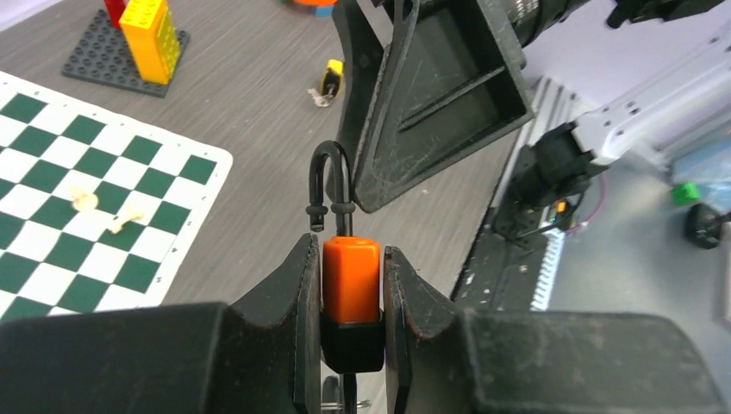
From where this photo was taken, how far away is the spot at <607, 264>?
The spot at <607, 264> sits about 59.7 centimetres away.
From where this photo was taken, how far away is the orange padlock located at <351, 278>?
The orange padlock located at <351, 278> sits about 12.1 centimetres away.
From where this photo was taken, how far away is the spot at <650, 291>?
The spot at <650, 291> sits about 59.7 centimetres away.
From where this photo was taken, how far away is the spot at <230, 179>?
The spot at <230, 179> sits about 49.3 centimetres away.
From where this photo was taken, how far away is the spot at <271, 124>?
The spot at <271, 124> sits about 54.8 centimetres away.
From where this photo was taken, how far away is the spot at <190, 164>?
The spot at <190, 164> sits about 48.7 centimetres away.
